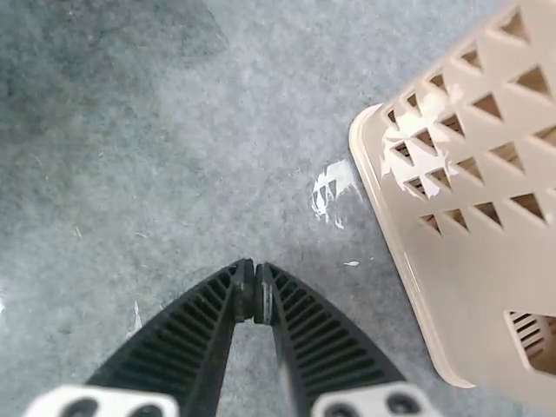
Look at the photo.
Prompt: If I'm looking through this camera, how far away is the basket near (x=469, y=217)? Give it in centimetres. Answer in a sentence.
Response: That's 13.7 cm.

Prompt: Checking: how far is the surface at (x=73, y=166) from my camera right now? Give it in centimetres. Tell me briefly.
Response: About 16.1 cm from the camera.

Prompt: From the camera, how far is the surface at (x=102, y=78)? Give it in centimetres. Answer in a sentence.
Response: The camera is 17.0 cm from the surface at (x=102, y=78).

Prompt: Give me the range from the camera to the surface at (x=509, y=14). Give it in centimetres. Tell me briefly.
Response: Roughly 10.0 cm from the viewpoint.

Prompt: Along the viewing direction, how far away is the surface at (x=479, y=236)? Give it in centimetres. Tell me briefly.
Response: Depth: 13.5 cm.

